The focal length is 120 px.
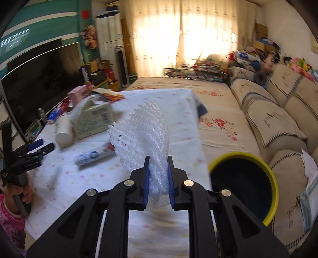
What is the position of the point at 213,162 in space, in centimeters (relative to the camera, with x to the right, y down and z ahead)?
(13.4, 7.9, 26.9)

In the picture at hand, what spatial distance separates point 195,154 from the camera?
0.235 meters

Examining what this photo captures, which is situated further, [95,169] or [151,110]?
[95,169]

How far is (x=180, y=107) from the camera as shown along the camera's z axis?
0.351m

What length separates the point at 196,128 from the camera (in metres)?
0.285

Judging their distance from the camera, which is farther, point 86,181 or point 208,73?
point 208,73

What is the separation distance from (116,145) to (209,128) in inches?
41.22

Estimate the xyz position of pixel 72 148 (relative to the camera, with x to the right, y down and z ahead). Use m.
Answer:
(-0.228, 0.051, 0.269)

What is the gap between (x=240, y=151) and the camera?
0.816m

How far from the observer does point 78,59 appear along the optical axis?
147.1 cm

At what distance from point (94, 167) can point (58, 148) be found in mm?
165

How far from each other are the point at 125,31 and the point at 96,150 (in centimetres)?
292.5

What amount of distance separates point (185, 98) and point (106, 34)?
8.240 ft

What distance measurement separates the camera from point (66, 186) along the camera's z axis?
18.7 centimetres

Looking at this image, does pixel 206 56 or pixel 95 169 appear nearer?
pixel 95 169

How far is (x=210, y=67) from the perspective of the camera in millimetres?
2026

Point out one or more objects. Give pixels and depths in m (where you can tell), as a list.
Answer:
- sofa (278, 111)
- yellow-rimmed dark trash bin (244, 184): 0.280 m
- white foam fruit net (143, 129)

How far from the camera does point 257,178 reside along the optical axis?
243mm
